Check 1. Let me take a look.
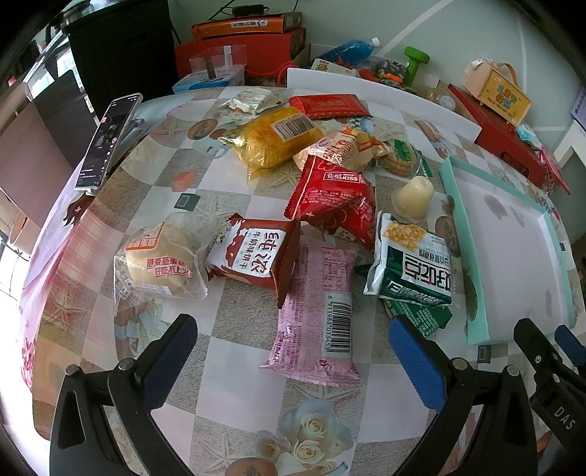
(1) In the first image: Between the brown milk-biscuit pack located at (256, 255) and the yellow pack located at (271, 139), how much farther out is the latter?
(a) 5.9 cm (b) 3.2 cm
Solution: a
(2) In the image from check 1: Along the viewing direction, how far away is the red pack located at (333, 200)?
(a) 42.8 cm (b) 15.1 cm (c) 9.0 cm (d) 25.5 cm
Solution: b
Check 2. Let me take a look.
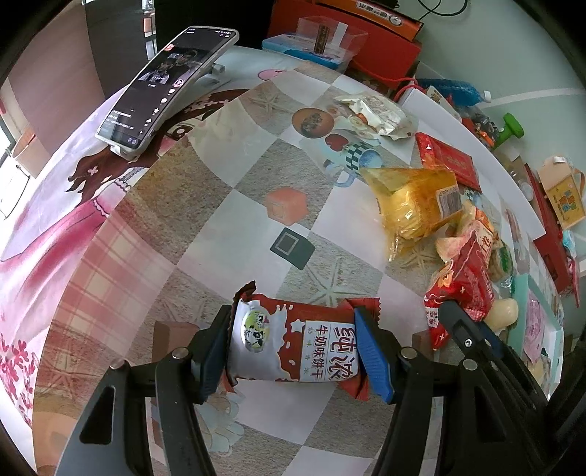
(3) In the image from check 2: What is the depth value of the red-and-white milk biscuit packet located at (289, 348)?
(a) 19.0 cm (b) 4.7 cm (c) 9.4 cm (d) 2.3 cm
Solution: c
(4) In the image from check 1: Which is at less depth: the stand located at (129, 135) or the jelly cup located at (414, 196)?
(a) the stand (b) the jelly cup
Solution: b
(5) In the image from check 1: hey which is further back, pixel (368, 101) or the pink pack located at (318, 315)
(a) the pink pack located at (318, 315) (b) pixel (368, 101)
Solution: b
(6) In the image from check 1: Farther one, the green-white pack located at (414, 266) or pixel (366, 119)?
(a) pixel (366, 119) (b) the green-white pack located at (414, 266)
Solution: a
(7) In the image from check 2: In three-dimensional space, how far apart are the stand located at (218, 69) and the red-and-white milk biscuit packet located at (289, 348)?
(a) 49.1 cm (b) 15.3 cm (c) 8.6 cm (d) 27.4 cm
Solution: d
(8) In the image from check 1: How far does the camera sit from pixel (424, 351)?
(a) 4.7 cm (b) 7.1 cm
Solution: b
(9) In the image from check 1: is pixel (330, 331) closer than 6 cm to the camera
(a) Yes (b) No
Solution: b
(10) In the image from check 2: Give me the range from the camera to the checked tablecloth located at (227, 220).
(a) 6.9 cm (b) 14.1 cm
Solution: b
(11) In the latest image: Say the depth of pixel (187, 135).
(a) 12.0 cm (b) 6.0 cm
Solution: a
